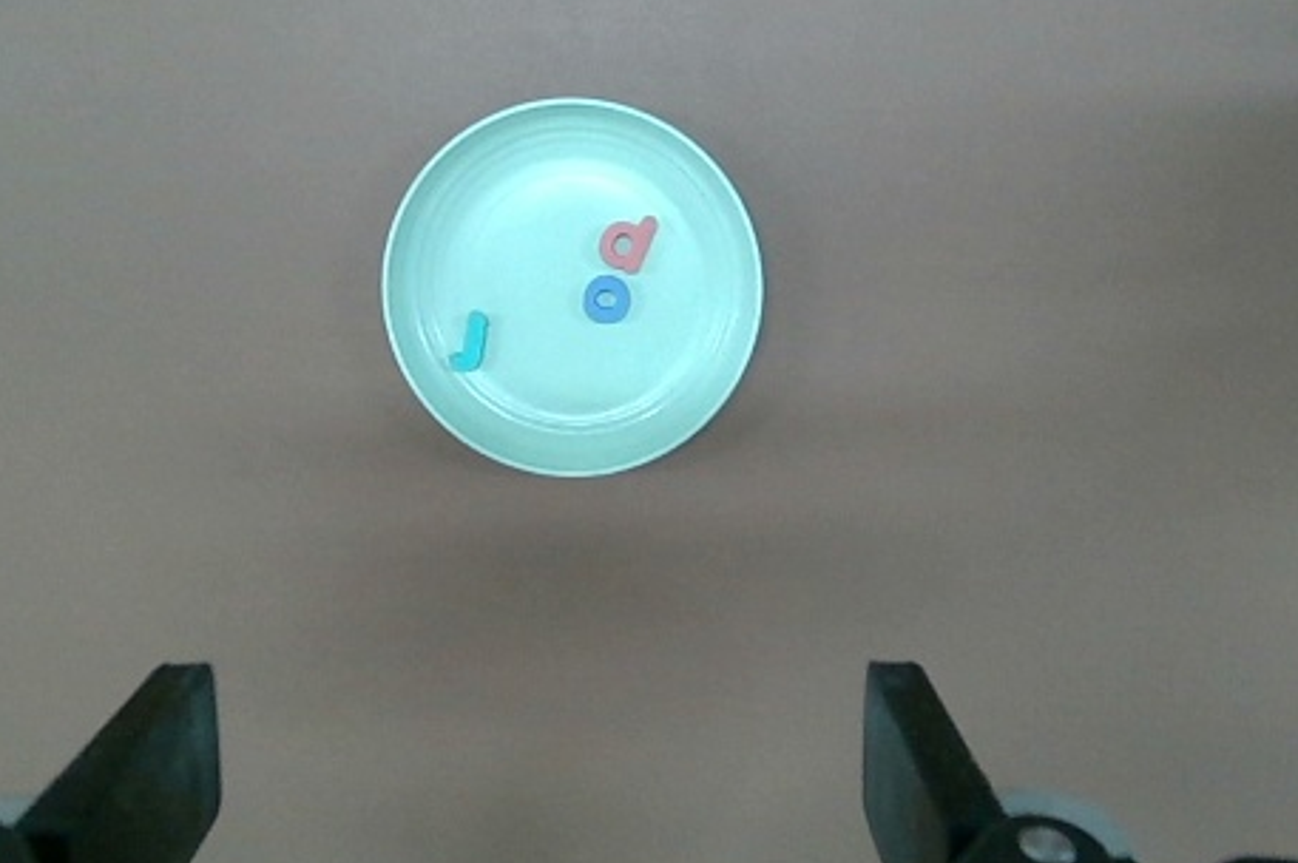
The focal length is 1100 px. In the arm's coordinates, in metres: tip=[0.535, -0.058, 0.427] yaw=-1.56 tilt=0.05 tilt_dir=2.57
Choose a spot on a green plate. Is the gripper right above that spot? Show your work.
Green plate: pixel (467, 188)
Where the gripper would land: (617, 284)
Error right in the image ≈ -0.077 m
Error up in the image ≈ 0.053 m
Image right, in the arm's axes = (cos(yaw), sin(yaw)) = (cos(-1.56), sin(-1.56)) = (0.011, -1.000)
Image up, in the arm's axes = (-sin(yaw), cos(yaw)) = (1.000, 0.011)
Move = error right * image right + error up * image up = -0.077 * (0.011, -1.000) + 0.053 * (1.000, 0.011) = (0.052, 0.078) m
Target = tip + move = (0.535, -0.058) + (0.052, 0.078) = (0.587, 0.020) m
Length of the move = sqrt(0.052^2 + 0.078^2) = 0.094 m
Lined up (within 0.02 m)? 0.094 >= 0.02, so no
